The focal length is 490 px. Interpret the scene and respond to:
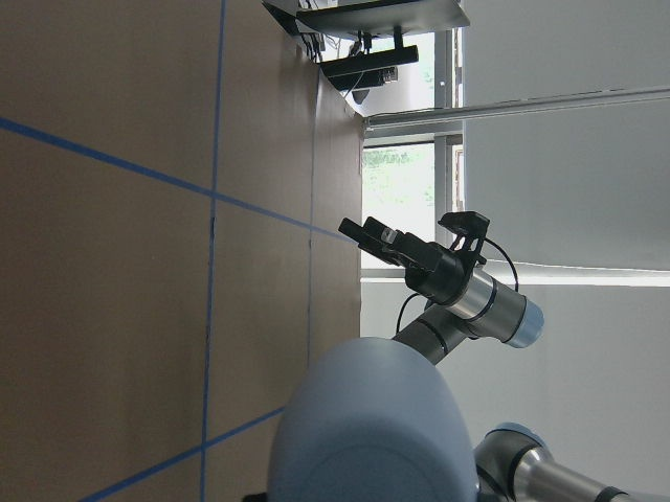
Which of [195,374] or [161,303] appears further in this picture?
[195,374]

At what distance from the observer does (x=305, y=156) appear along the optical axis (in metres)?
1.141

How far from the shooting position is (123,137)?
0.614m

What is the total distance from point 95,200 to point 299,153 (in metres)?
0.597

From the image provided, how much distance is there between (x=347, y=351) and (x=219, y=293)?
0.634 m

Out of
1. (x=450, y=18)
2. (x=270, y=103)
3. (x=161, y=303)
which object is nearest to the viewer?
(x=161, y=303)

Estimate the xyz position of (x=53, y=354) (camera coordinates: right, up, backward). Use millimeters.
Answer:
(-303, -109, -522)

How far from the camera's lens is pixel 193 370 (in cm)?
74.5

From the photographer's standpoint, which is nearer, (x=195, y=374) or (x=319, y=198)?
(x=195, y=374)

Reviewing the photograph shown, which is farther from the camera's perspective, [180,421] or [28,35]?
[180,421]

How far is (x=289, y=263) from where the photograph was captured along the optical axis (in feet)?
3.484

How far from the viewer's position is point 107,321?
0.591 metres

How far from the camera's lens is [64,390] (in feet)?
1.748

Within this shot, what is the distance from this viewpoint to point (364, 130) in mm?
1570

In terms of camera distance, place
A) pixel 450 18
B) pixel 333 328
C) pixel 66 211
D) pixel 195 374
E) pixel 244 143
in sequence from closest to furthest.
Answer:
1. pixel 66 211
2. pixel 195 374
3. pixel 244 143
4. pixel 450 18
5. pixel 333 328

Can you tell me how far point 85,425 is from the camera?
0.559 m

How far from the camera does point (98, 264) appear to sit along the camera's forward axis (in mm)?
579

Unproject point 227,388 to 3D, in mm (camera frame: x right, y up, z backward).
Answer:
(-184, -233, -834)

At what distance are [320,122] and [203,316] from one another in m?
0.653

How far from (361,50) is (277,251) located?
2.169 feet

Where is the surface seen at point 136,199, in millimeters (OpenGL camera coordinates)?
(-259, 70, -635)

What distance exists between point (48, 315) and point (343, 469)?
475 mm

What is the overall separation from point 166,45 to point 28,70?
9.26 inches
